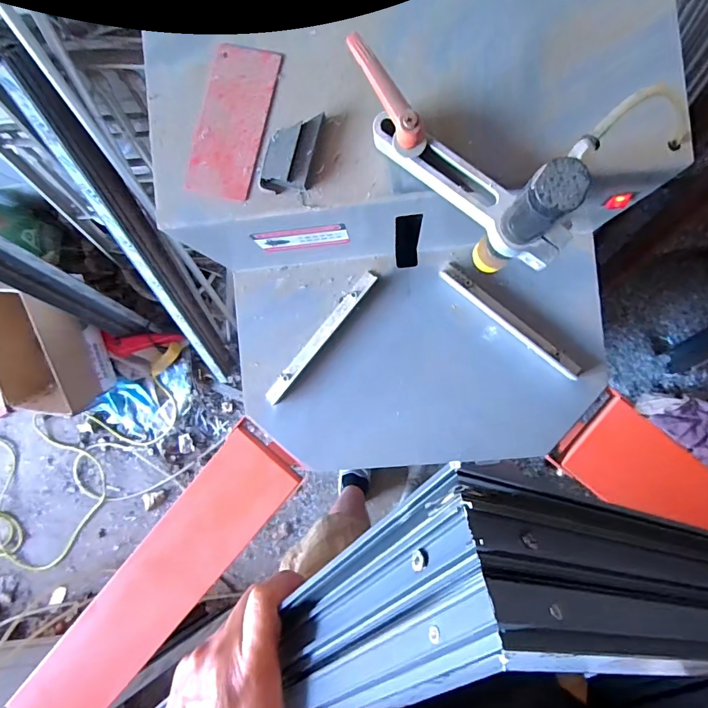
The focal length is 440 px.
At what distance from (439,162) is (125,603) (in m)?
0.71

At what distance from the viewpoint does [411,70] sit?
0.42 metres

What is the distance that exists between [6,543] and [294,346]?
4.900ft

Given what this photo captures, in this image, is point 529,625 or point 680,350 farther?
point 680,350

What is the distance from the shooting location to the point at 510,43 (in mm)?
407

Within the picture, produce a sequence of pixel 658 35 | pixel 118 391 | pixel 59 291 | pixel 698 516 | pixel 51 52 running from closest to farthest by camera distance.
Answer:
pixel 658 35, pixel 698 516, pixel 51 52, pixel 59 291, pixel 118 391

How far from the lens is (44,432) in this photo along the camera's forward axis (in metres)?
1.46

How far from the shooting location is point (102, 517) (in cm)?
143.2

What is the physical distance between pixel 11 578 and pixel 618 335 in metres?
2.13

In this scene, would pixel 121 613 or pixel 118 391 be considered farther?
pixel 118 391

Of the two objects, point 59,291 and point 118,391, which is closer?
point 59,291

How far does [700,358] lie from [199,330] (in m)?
1.36

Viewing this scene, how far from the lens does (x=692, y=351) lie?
1195 mm

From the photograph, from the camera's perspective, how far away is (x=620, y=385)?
52.20 inches

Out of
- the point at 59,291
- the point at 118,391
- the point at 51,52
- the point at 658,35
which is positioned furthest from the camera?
the point at 118,391

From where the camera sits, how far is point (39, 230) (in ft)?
4.60

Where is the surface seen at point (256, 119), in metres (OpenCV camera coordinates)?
(-0.095, -0.228, 0.428)

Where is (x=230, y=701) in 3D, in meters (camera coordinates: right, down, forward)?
(-0.079, 0.223, 0.282)

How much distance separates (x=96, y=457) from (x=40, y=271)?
0.70m

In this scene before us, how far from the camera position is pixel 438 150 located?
389mm

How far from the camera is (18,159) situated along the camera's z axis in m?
0.91

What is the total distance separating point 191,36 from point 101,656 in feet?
2.66

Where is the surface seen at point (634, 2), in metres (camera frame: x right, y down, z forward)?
(0.252, -0.316, 0.396)
